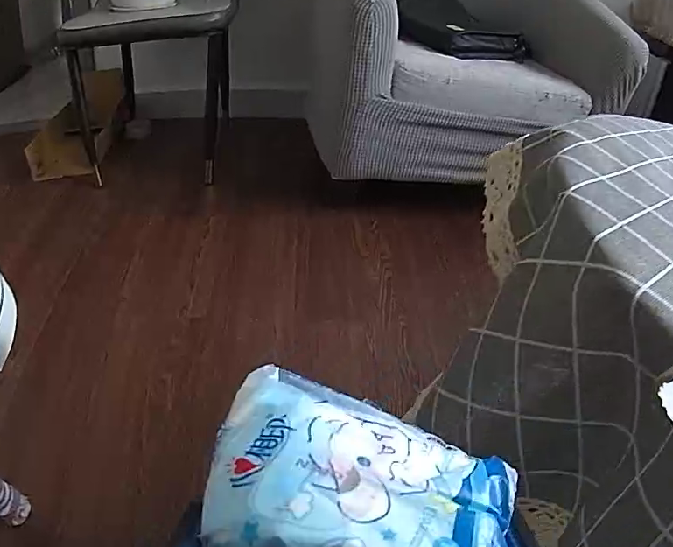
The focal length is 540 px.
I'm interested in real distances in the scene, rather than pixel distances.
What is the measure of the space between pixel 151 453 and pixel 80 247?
0.577 metres

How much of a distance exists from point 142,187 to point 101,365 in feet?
1.991

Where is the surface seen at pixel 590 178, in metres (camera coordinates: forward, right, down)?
(0.271, 0.137, -0.057)

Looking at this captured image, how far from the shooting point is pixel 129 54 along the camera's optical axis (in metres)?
1.440

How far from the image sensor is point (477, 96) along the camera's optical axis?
3.404ft

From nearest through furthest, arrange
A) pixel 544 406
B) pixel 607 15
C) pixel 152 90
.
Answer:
1. pixel 544 406
2. pixel 607 15
3. pixel 152 90

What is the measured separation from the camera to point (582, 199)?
248mm

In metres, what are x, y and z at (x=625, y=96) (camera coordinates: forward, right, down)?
(1.069, 0.648, -0.437)

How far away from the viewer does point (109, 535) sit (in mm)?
583

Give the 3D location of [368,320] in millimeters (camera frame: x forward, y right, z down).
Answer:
(940, 55, 82)

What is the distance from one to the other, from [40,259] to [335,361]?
2.248 feet

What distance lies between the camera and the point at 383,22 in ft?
2.977

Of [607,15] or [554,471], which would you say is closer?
[554,471]

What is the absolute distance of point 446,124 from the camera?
1.068 metres

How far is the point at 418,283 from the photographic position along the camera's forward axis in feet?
3.406

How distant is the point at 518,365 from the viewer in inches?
9.79

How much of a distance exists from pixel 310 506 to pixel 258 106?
65.97 inches

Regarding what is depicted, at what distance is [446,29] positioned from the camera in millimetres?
1156

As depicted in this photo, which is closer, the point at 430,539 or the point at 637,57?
the point at 430,539

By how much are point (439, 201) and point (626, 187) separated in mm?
1054

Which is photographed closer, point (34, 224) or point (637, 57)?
point (637, 57)

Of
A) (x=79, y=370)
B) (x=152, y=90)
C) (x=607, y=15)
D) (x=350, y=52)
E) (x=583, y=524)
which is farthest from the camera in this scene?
(x=152, y=90)

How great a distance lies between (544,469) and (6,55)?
2.759 m
